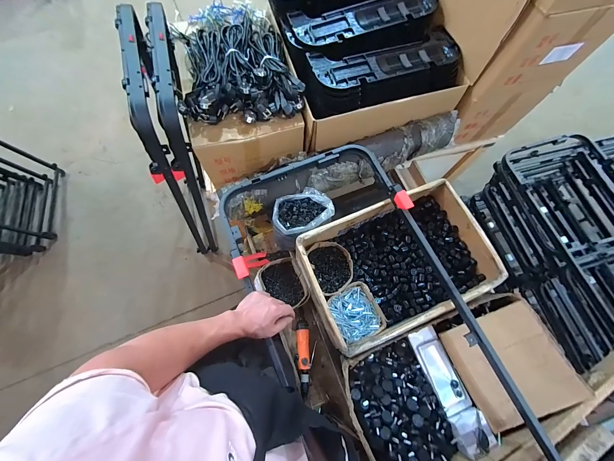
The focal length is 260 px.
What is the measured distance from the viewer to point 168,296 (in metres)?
1.513

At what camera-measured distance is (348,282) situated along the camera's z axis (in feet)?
2.641

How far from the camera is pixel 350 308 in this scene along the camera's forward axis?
0.806 meters

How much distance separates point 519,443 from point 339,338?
0.483m

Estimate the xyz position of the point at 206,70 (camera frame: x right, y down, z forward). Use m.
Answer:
(-0.299, -0.476, 0.780)

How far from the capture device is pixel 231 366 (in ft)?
1.665

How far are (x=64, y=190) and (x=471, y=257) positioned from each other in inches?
88.58

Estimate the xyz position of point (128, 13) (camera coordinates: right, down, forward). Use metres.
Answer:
(-0.508, -0.617, 0.745)

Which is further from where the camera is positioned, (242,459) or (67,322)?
(67,322)

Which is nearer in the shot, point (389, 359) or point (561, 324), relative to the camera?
point (389, 359)

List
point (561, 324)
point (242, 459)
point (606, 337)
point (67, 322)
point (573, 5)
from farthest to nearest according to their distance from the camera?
point (67, 322) → point (561, 324) → point (606, 337) → point (573, 5) → point (242, 459)

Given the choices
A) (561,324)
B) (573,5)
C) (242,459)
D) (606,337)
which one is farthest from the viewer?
(561,324)

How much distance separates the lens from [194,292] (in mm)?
1528

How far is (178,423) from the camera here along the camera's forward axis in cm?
25.4

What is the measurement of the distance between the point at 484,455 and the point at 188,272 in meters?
1.494

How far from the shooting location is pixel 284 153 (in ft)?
2.892

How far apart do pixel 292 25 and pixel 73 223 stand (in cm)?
169.8

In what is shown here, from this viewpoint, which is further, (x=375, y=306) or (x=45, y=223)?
(x=45, y=223)

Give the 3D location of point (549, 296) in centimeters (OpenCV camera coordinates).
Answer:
(107.7, 29.3, 116.0)

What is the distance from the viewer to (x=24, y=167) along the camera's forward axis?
1561 millimetres

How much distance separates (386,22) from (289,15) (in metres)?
0.310

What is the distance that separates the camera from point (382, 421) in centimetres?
66.4

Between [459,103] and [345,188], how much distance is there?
483 millimetres
